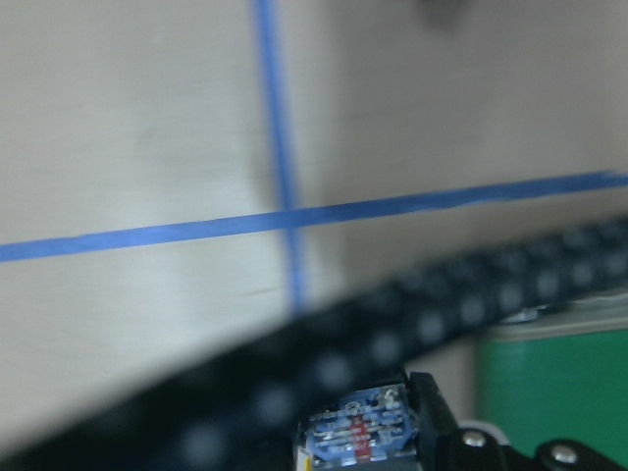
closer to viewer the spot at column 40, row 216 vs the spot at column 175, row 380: spot at column 175, row 380
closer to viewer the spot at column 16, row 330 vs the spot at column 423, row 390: spot at column 423, row 390
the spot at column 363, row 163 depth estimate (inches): 10.0
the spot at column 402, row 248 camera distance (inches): 10.5
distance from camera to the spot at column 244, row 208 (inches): 10.3
